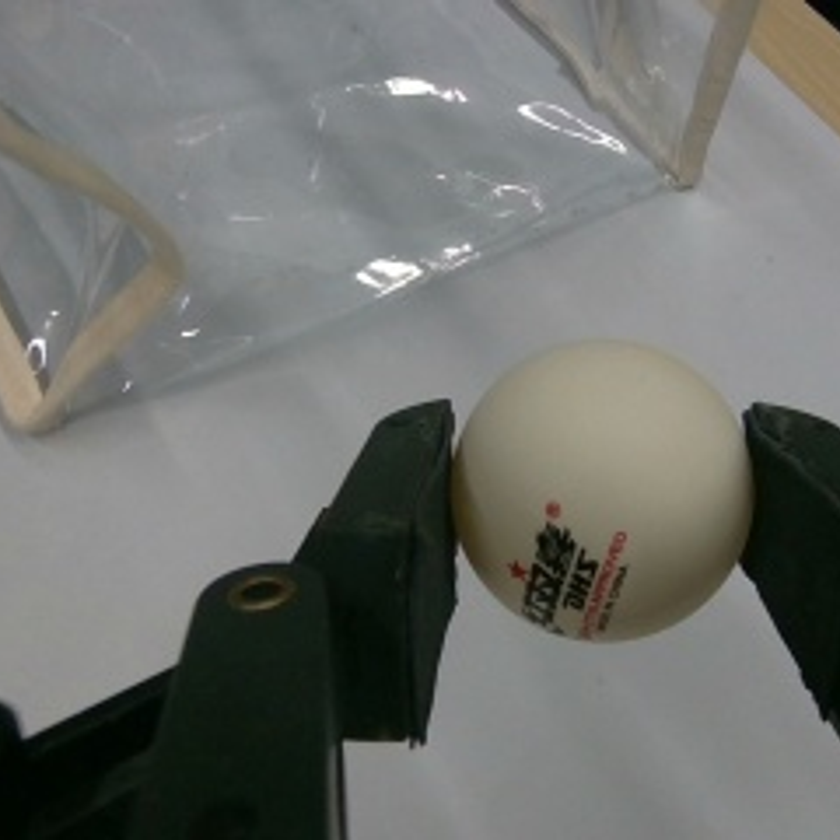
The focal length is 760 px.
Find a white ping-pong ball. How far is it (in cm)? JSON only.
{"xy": [603, 495], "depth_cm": 7.3}
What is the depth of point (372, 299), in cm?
24.9
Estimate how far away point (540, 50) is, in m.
0.331
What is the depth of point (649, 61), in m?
0.342
